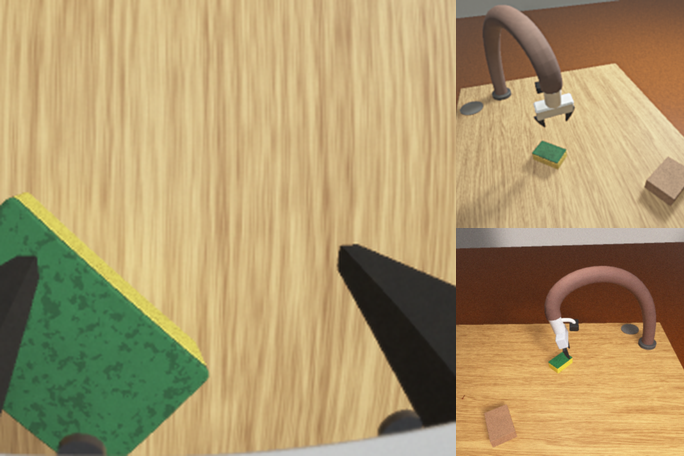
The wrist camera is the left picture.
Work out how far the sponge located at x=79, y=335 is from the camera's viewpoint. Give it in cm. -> 19.4 centimetres
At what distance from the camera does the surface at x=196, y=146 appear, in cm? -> 23.2 centimetres
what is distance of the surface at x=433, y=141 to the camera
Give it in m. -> 0.255 metres
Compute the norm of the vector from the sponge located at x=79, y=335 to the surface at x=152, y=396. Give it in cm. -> 3.6 centimetres
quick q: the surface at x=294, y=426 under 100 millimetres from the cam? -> no
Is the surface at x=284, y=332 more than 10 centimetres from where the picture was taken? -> yes
